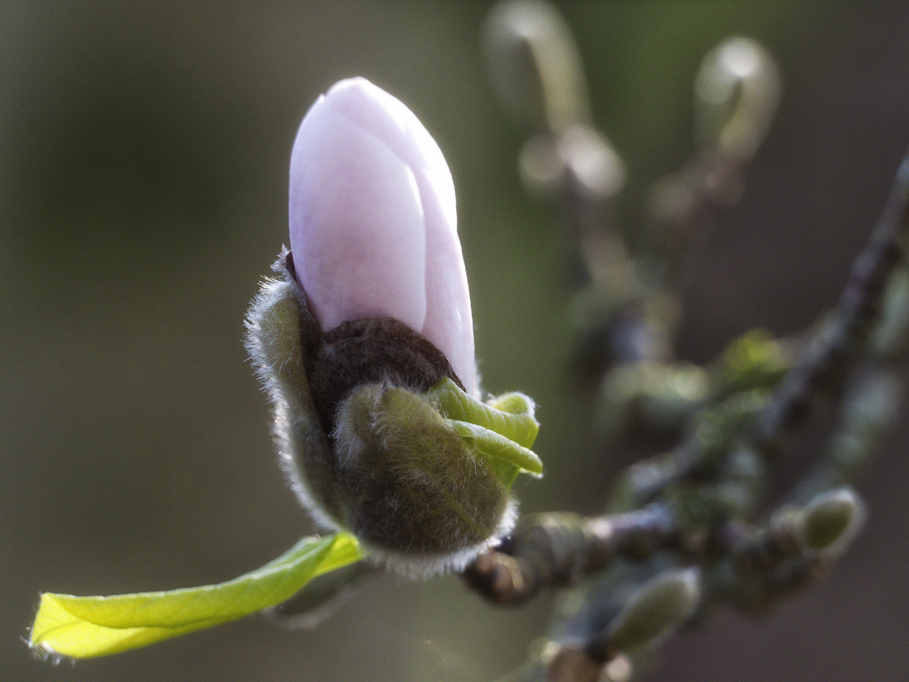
* **range to the curled green leaflet at 181,604:** 12.5 cm
* **the pale pink flower at 377,220 ↔ the curled green leaflet at 181,604 distance:** 5.5 cm
* **range to the pale pink flower at 377,220:** 11.2 cm
* **the spot at pixel 449,319 distance from the spot at pixel 290,293:** 1.9 cm
* **depth reading for the spot at pixel 301,223:** 11.4 cm
